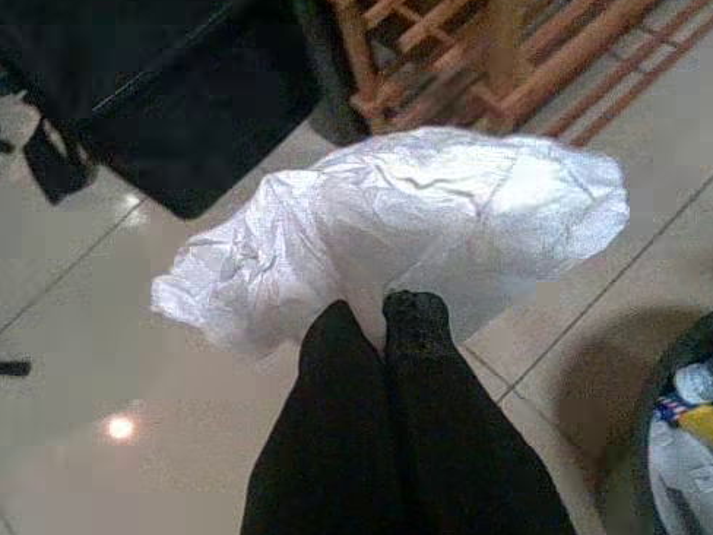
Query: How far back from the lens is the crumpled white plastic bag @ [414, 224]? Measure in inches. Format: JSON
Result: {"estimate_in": 4.1}
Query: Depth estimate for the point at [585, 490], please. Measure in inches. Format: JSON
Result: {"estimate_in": 24.2}
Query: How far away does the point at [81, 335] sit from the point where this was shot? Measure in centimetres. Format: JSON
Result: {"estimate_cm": 79.5}
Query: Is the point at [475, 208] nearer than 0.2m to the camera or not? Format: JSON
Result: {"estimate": true}
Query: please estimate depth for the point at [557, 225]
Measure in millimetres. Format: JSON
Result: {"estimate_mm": 110}
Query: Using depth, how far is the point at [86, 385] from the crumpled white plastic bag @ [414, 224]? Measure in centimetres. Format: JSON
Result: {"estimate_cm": 77.8}
